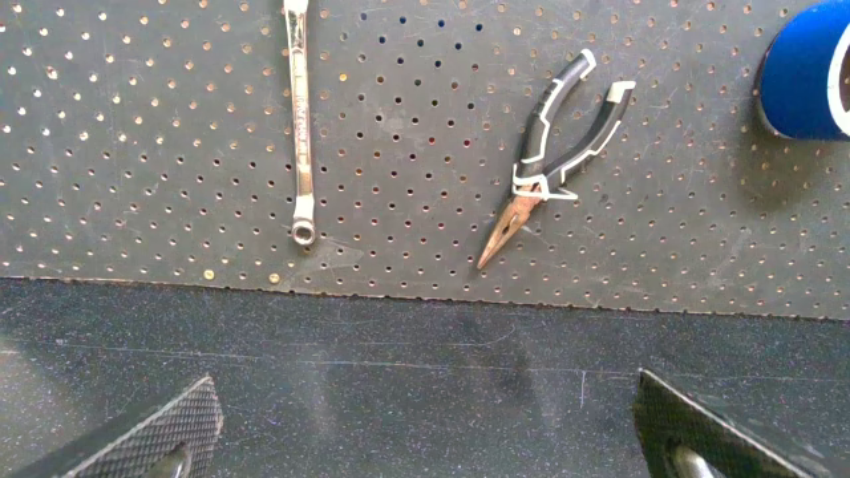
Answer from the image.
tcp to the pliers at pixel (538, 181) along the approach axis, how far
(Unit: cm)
23.2 centimeters ahead.
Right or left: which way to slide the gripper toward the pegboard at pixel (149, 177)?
The pegboard at pixel (149, 177)? left.
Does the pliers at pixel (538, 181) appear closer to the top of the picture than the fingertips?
Yes.
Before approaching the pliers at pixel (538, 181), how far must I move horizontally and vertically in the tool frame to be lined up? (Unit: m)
Go 0.073 meters right and 0.027 meters down.
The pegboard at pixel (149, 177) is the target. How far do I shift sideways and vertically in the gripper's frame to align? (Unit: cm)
Shift 21.3 centimeters left and 2.6 centimeters down.
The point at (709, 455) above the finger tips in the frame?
No.
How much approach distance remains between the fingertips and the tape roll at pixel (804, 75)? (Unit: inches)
9.7 inches ahead.
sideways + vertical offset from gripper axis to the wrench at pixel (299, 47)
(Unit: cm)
Move 9.3 centimeters left and 6.2 centimeters up.
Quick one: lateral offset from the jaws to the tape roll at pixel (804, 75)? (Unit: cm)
24.1 centimeters right or so.
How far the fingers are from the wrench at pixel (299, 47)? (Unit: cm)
My estimate: 26.1 centimeters.
